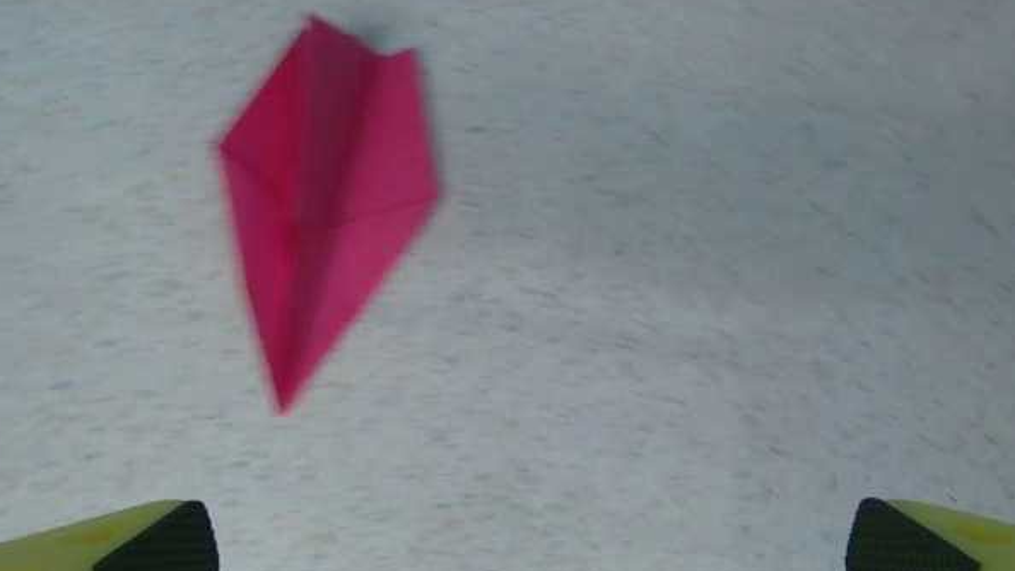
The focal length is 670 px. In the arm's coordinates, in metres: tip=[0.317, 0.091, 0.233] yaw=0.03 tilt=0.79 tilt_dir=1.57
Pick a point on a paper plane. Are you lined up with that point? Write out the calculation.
Paper plane: pixel (323, 199)
Spot straight below the gripper: (512, 520)
Offset right in the picture: about -0.095 m
Offset up in the picture: about 0.152 m
Picture right, in the arm's axes = (cos(yaw), sin(yaw)) = (cos(0.03), sin(0.03)) = (1.000, 0.030)
Picture up, in the arm's axes = (-sin(yaw), cos(yaw)) = (-0.030, 1.000)
Move = offset right * picture right + offset up * picture up = -0.095 * (1.000, 0.030) + 0.152 * (-0.030, 1.000) = (-0.100, 0.149) m
Target = tip + move = (0.317, 0.091) + (-0.100, 0.149) = (0.217, 0.240) m
Distance to move = sqrt((-0.100)^2 + 0.149^2) = 0.179 m
Lined up (within 0.02 m)? 0.179 >= 0.02, so no
